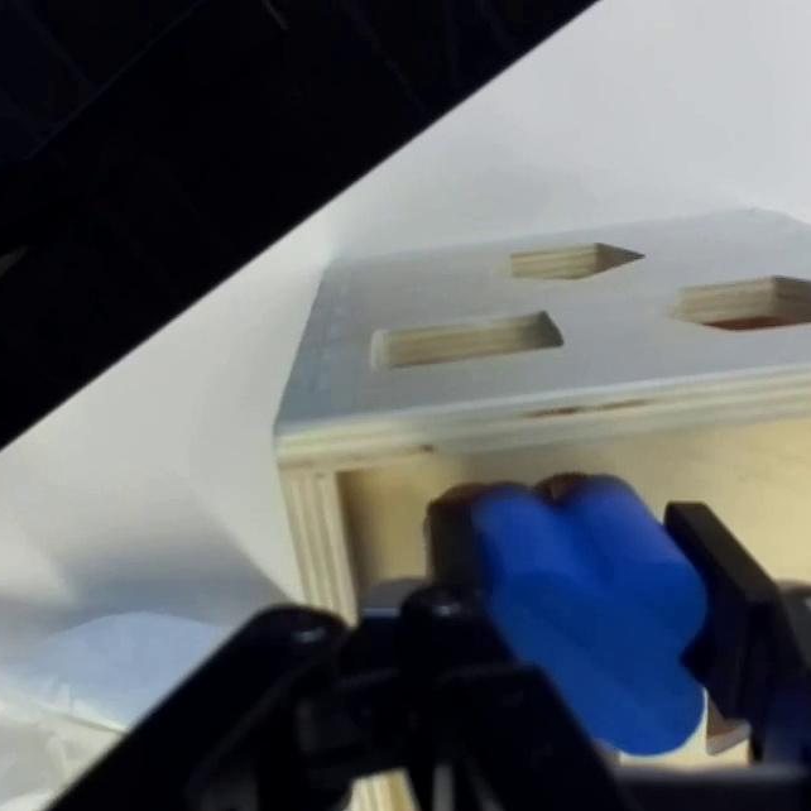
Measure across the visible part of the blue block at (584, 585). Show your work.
True size ≈ 5.0 cm
Endpoints: (508, 488), (696, 729)
Apparent size = sqrt((696 - 508)^2 + (729 - 488)^2) = 306 px
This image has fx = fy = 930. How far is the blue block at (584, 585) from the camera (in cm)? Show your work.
Depth = focal length * true size / apparent size = 930 * 5.0 / 306 = 15.2 cm
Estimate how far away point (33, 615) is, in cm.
34.7
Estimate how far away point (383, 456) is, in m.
0.167
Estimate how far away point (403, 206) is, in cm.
29.4
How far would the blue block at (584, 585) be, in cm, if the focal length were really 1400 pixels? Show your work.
Depth = focal length * true size / apparent size = 1400 * 5.0 / 306 = 22.9 cm
